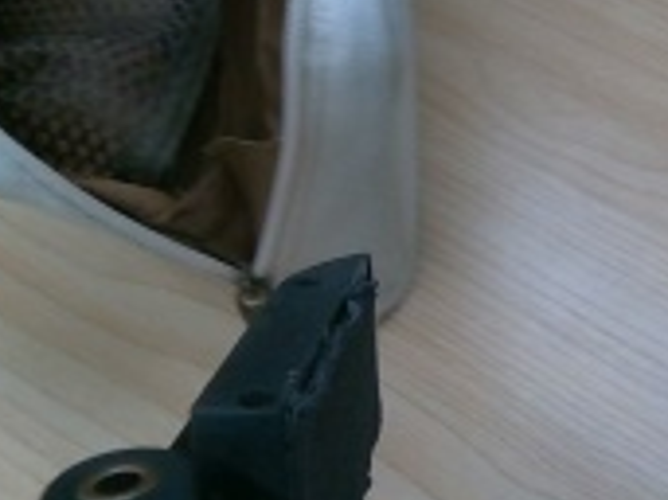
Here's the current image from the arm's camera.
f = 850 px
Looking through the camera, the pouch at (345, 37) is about 150 mm away.
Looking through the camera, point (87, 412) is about 226 mm away.
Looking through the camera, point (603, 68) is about 250 mm away.
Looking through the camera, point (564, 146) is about 237 mm away.
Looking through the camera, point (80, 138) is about 191 mm away.
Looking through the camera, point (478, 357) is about 206 mm away.
